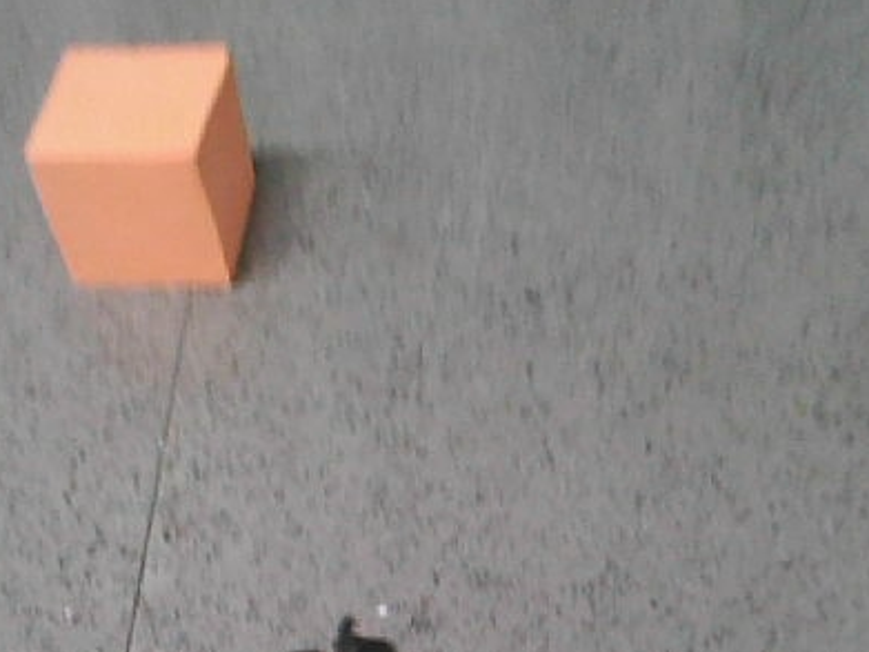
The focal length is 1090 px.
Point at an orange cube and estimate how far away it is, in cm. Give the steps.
Position in the image: (136, 147)
Edges: (136, 48), (143, 286)
Span in pixels = √((143 − 136)² + (286 − 48)²) = 238 px
Actual span ≈ 8.3 cm
Distance from the camera = focal length × actual span / span in pixels = 1090 × 8.3 / 238 = 38.0 cm
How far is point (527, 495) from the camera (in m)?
0.331
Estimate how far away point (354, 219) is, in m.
0.413
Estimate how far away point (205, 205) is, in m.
0.367
